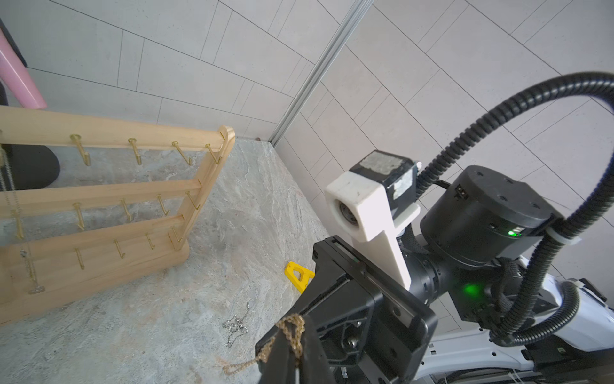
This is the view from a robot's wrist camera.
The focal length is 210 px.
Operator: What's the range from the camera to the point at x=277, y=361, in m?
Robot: Roughly 0.067 m.
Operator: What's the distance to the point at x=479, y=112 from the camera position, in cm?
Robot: Roughly 55.4 cm.
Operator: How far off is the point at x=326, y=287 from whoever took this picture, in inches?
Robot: Roughly 6.2 in.
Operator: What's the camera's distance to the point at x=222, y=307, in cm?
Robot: Roughly 42.0 cm.
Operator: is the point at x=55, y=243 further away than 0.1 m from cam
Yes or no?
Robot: Yes.
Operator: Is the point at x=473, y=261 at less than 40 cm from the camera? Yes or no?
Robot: Yes.
